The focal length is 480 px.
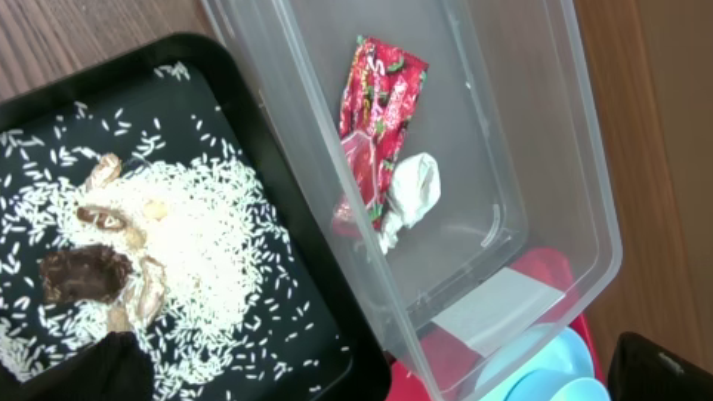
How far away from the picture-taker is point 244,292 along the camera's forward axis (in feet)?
1.04

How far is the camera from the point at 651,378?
7.9 cm

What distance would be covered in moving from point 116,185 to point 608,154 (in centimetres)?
45.3

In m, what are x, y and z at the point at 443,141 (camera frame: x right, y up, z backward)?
(0.069, 0.047, -0.378)

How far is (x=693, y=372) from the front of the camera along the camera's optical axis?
0.234ft

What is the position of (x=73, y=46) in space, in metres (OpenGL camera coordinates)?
(-0.151, 0.082, -0.261)

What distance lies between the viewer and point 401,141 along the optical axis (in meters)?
0.34

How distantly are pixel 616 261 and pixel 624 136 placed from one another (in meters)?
0.22

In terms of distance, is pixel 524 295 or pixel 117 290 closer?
pixel 117 290

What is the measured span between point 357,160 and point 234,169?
79mm

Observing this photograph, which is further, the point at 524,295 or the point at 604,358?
the point at 604,358

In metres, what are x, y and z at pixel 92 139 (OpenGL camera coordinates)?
(-0.144, 0.033, -0.268)

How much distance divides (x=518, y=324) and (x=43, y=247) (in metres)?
0.29

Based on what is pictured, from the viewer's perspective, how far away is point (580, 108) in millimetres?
309

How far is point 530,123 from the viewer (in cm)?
35.8

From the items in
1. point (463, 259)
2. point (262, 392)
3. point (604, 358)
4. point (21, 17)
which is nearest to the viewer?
point (21, 17)

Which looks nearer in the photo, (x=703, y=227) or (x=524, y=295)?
(x=524, y=295)

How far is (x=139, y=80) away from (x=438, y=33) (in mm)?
216

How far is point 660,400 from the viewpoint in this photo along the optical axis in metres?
0.08

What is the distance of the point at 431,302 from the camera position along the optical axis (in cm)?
38.7

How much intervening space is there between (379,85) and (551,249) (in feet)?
0.66

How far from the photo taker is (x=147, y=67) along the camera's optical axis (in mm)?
273

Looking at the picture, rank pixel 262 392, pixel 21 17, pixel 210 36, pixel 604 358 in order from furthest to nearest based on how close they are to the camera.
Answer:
pixel 604 358
pixel 262 392
pixel 210 36
pixel 21 17
